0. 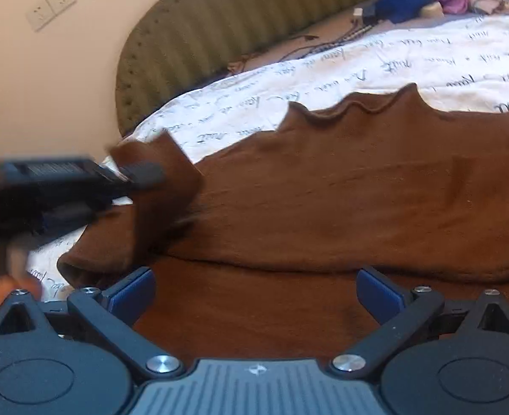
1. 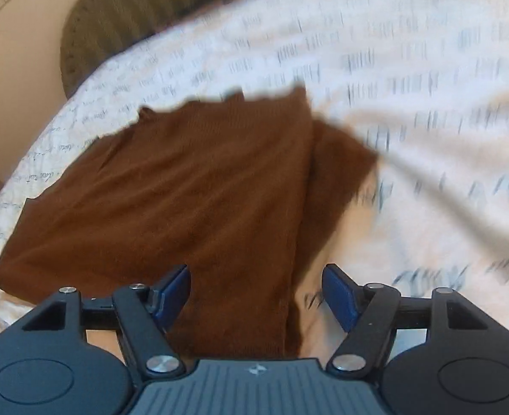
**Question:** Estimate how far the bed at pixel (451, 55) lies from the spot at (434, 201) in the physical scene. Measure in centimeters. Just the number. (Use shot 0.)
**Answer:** 24.9

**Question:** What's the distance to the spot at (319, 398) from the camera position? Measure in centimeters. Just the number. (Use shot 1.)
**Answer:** 4.8

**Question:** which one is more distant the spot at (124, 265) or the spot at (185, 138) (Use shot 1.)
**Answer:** spot at (185, 138)

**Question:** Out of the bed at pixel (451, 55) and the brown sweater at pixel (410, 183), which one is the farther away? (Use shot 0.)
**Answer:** bed

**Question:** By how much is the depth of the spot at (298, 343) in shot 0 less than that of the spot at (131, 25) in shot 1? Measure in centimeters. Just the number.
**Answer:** 81.8

